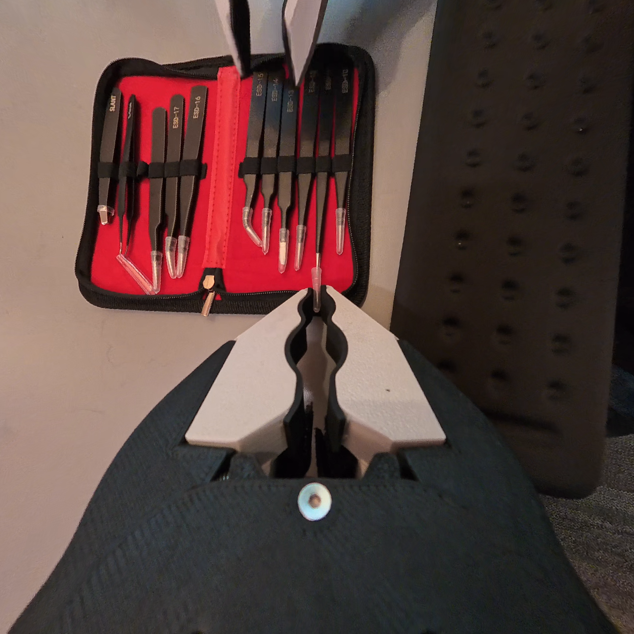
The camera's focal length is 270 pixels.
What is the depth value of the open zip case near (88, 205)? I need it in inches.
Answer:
Somewhere near 6.9 in.
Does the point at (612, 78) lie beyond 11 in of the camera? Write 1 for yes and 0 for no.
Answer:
0
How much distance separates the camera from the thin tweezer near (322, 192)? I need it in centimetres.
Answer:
Its depth is about 15.7 cm.
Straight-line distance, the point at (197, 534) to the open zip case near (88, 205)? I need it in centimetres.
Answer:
Around 21.6 cm.
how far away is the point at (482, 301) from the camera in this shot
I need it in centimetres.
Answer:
Roughly 13.0 cm from the viewpoint.
